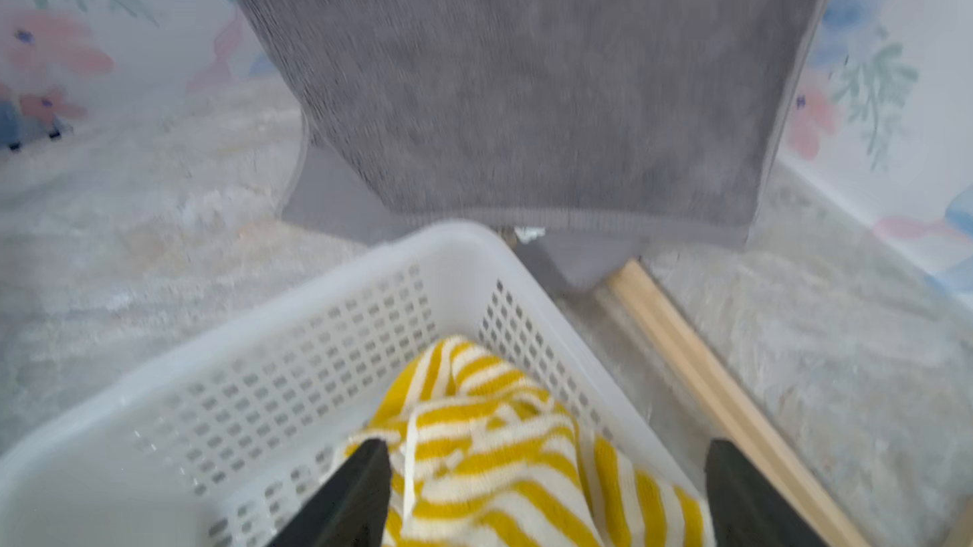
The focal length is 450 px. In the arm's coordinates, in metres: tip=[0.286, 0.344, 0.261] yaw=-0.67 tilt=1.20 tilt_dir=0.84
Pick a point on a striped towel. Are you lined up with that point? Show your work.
Striped towel: pixel (493, 473)
Where the gripper would land, going straight down: (514, 545)
Gap right in the picture ≈ -0.011 m
Gap up in the picture ≈ 0.027 m
Picture right, in the arm's axes = (cos(yaw), sin(yaw)) = (cos(-0.67), sin(-0.67)) = (0.784, -0.621)
Picture up, in the arm's axes = (-sin(yaw), cos(yaw)) = (0.621, 0.784)
Move = gap right · picture right + gap up · picture up = -0.011 · (0.784, -0.621) + 0.027 · (0.621, 0.784) = (0.008, 0.028) m
Target = tip + move = (0.286, 0.344) + (0.008, 0.028) = (0.294, 0.372) m
Length of the move = √(0.008² + 0.028²) = 0.029 m
Lined up (within 0.02 m)? 0.029 ≥ 0.02, so no
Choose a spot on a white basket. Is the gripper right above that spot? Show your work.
White basket: pixel (271, 332)
Where the gripper would land, going straight down: (514, 545)
Gap right in the picture ≈ -0.138 m
Gap up in the picture ≈ 0.091 m
Picture right, in the arm's axes = (cos(yaw), sin(yaw)) = (cos(-0.67), sin(-0.67)) = (0.784, -0.621)
Picture up, in the arm's axes = (-sin(yaw), cos(yaw)) = (0.621, 0.784)
Move = gap right · picture right + gap up · picture up = -0.138 · (0.784, -0.621) + 0.091 · (0.621, 0.784) = (-0.052, 0.157) m
Target = tip + move = (0.286, 0.344) + (-0.052, 0.157) = (0.234, 0.501) m
Length of the move = √((-0.052)² + 0.157²) = 0.165 m
Lined up (within 0.02 m)? 0.165 ≥ 0.02, so no
